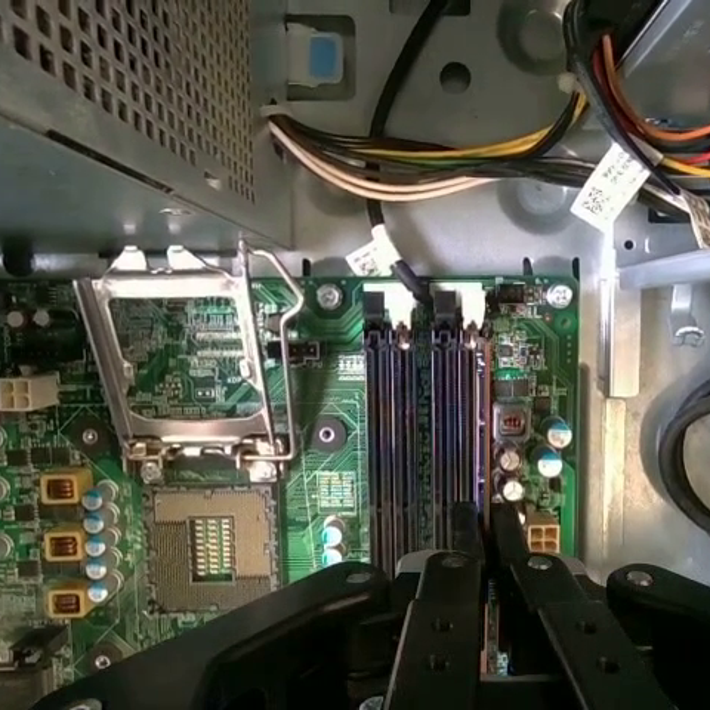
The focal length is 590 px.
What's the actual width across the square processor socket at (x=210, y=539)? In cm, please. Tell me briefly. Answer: The true width of the square processor socket at (x=210, y=539) is 4.0 centimetres.
